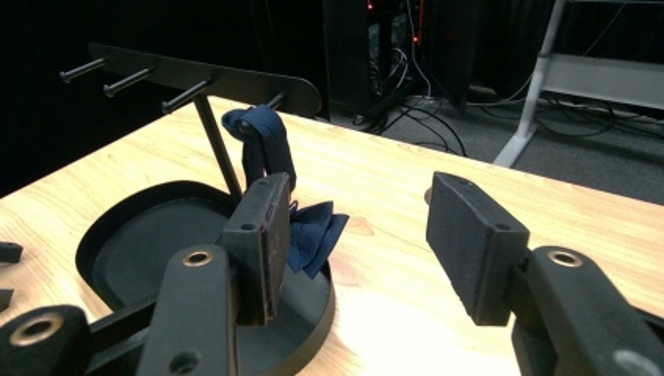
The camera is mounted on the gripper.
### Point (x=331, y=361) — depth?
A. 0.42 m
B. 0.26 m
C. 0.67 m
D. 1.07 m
B

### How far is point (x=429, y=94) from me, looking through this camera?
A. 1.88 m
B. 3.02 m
A

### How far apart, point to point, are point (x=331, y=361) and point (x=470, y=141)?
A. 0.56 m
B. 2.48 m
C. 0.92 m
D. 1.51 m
D

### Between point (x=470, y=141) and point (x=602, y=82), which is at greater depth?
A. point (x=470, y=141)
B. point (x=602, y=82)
A

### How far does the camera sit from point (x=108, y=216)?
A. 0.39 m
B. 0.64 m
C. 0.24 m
A

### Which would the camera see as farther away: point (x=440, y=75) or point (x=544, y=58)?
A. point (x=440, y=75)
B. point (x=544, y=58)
A

